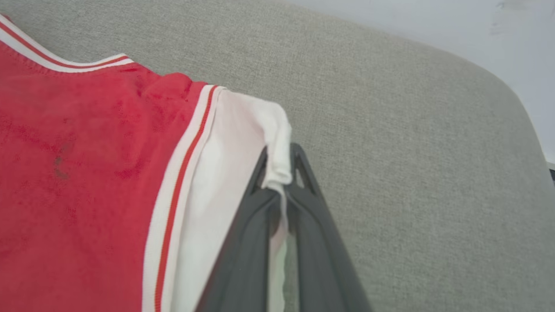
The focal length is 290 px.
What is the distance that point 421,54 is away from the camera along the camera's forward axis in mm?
321

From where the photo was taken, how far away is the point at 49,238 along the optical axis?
0.144m

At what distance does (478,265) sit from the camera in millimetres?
207

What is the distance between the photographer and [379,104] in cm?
25.8

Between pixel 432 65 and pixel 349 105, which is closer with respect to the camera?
pixel 349 105

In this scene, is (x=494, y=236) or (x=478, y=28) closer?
(x=494, y=236)

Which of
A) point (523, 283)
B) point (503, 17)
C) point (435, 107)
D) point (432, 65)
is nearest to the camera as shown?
point (523, 283)

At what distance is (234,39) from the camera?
260mm

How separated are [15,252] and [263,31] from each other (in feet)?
0.822

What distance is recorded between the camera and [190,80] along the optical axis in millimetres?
207

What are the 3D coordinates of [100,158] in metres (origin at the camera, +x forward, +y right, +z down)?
(0.167, -0.105, 0.001)

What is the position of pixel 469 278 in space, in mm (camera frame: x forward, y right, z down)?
(201, 137, 87)

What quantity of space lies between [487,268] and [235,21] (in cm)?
30.1

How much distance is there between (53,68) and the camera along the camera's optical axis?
19.4 cm

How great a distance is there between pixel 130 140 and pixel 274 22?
194 millimetres

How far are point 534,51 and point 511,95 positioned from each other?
214mm

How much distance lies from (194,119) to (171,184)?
0.046m

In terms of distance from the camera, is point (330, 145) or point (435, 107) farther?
point (435, 107)

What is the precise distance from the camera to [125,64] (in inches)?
8.30

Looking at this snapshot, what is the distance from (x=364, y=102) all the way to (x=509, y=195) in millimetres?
150

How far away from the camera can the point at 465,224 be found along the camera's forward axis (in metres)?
0.220

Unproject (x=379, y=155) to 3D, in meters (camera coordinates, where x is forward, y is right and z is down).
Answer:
(0.231, 0.083, 0.000)

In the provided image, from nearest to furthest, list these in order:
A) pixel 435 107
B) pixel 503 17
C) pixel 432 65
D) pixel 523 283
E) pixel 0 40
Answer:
pixel 0 40 < pixel 523 283 < pixel 435 107 < pixel 432 65 < pixel 503 17
